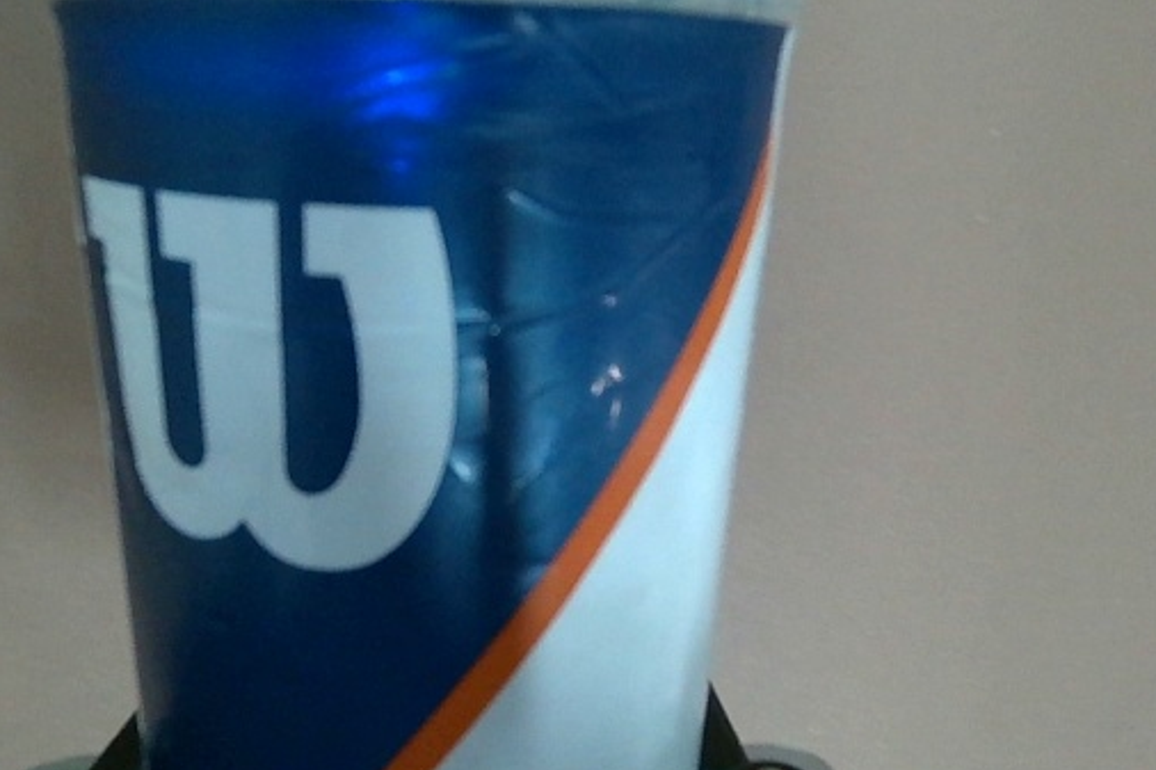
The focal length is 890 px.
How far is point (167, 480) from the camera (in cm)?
8.5
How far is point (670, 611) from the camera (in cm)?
9.5
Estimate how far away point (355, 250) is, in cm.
7.4
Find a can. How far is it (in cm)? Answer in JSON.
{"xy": [423, 124], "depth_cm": 7.1}
